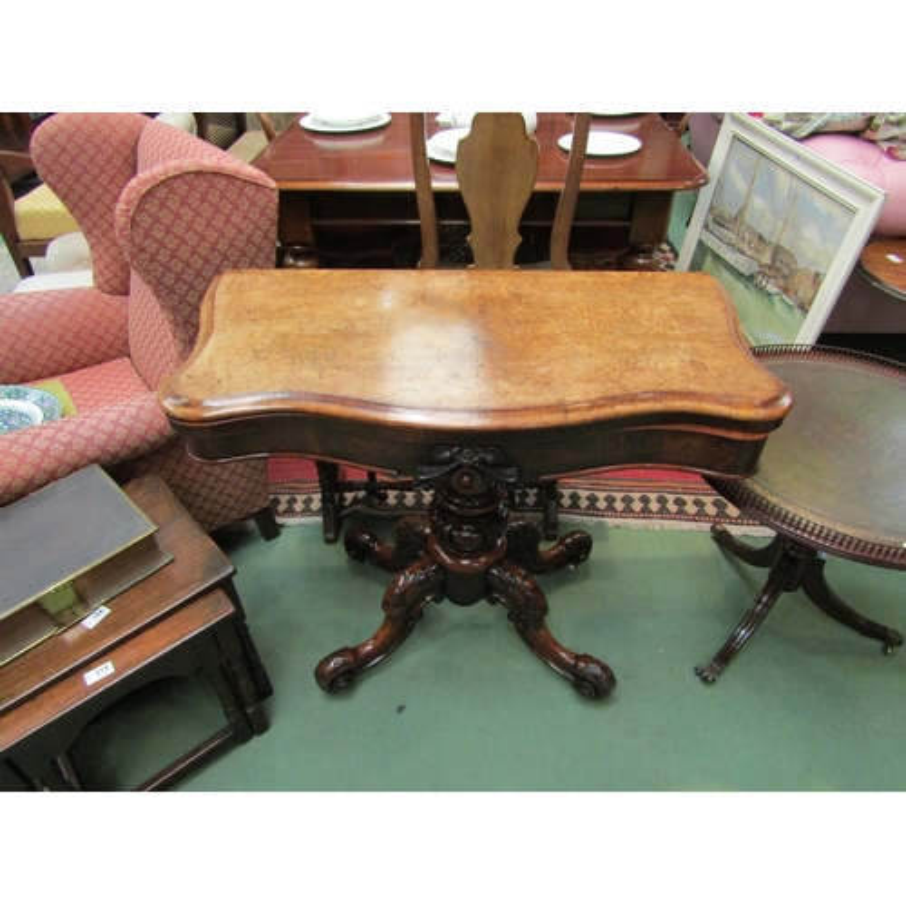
### Identify the one closer to the camera: the decorative plate located at [343, 122] or the carved pedestal base located at [468, 571].
carved pedestal base

### Compute the depth difference, the seat cushion located at [42, 216] minus the spot at [843, 662]. (Unit: m) Round it.
0.8

### How far is the seat cushion located at [42, 216] from the decorative plate located at [343, 122] (m)? Round it.
1.2

### Distance, the carved pedestal base located at [468, 571] to the wooden chair located at [488, 240] (m)? Round it.
0.7

### If I drew a straight line from the spot at [439, 394] to the spot at [535, 760], how long would it be (m)? Round it.
0.8

### depth of the spot at [535, 760]
(Unit: m) Round it.
1.4

### What distance separates the wooden chair located at [488, 240] from the camera (m)? Round it.
1.4

### Checking: how far is the spot at [810, 124] from my camera right now (m)? Round it.
2.1

